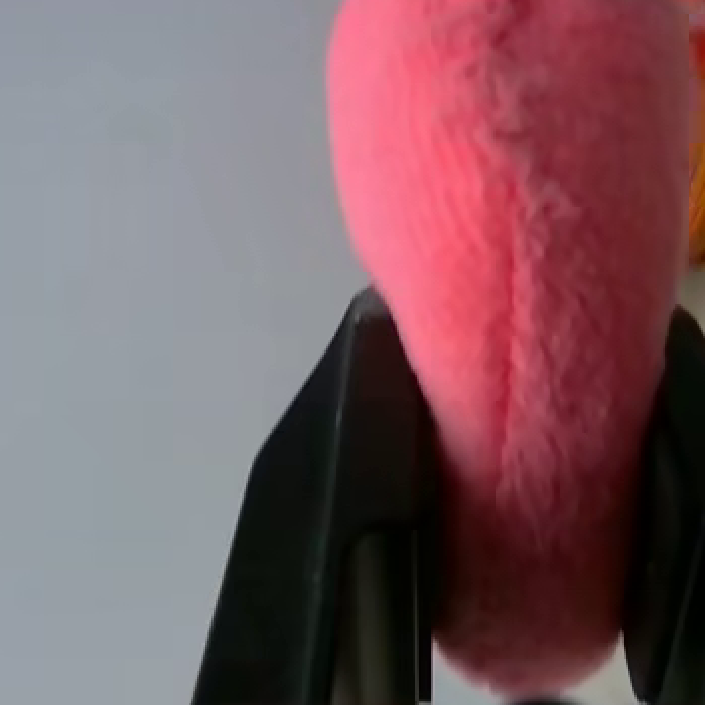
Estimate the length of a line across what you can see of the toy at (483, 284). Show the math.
Real size ≈ 2.5 cm
Edge pixels: (375, 284), (677, 284)
Size in pixels = 677 - 375 = 302 px
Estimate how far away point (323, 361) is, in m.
0.072
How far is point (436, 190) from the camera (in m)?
0.061
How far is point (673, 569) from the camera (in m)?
0.062
